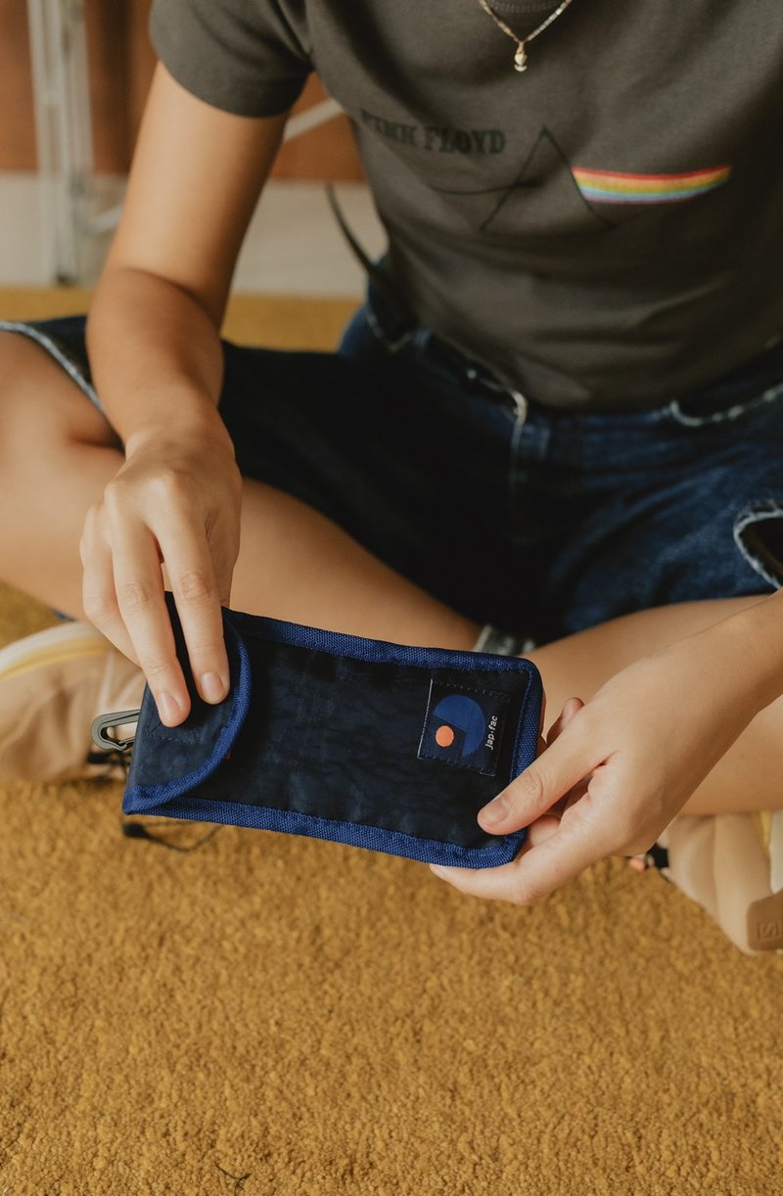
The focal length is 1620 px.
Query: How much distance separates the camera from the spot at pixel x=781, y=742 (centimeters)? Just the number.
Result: 82.4
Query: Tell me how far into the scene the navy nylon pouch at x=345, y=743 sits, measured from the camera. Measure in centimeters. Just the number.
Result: 74.0
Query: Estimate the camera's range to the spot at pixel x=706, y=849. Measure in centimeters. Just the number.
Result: 88.1
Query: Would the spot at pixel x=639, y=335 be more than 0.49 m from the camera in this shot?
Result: Yes.
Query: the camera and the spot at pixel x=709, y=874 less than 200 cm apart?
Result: Yes.
